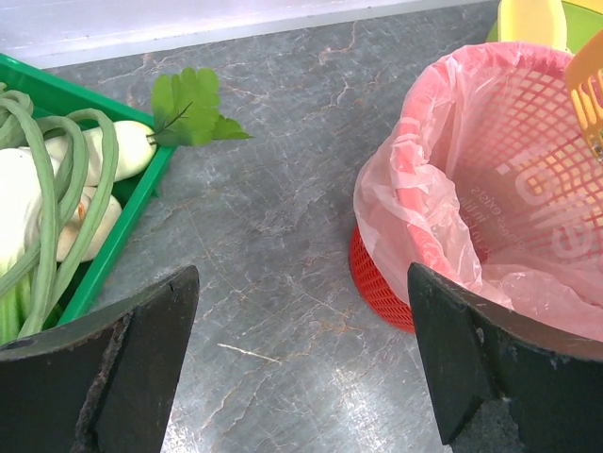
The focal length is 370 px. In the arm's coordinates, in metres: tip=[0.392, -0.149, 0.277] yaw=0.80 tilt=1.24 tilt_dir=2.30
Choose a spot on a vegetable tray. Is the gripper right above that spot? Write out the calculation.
Vegetable tray: at (55, 96)
Where the gripper would land: (257, 332)
Gap right in the picture ~ -0.218 m
Gap up in the picture ~ 0.225 m
Picture right, in the arm's axes = (cos(yaw), sin(yaw)) = (cos(0.80), sin(0.80)) = (0.697, 0.717)
Picture up, in the arm's axes = (-sin(yaw), cos(yaw)) = (-0.717, 0.697)
Move = gap right * picture right + gap up * picture up = -0.218 * (0.697, 0.717) + 0.225 * (-0.717, 0.697) = (-0.313, 0.001) m
Goal = tip + move = (0.392, -0.149) + (-0.313, 0.001) = (0.079, -0.148) m
Distance to move = sqrt((-0.313)**2 + 0.001**2) = 0.313 m
Lined up (within 0.02 m)? 0.313 >= 0.02, so no
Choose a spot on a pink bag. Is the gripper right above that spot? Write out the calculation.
Pink bag: at (480, 191)
Where the gripper would land: (257, 332)
Gap right in the picture ~ 0.235 m
Gap up in the picture ~ 0.144 m
Picture right, in the arm's axes = (cos(yaw), sin(yaw)) = (cos(0.80), sin(0.80)) = (0.697, 0.717)
Picture up, in the arm's axes = (-sin(yaw), cos(yaw)) = (-0.717, 0.697)
Move = gap right * picture right + gap up * picture up = 0.235 * (0.697, 0.717) + 0.144 * (-0.717, 0.697) = (0.061, 0.269) m
Goal = tip + move = (0.392, -0.149) + (0.061, 0.269) = (0.453, 0.120) m
Distance to move = sqrt(0.061**2 + 0.269**2) = 0.276 m
Lined up (within 0.02 m)? 0.276 >= 0.02, so no
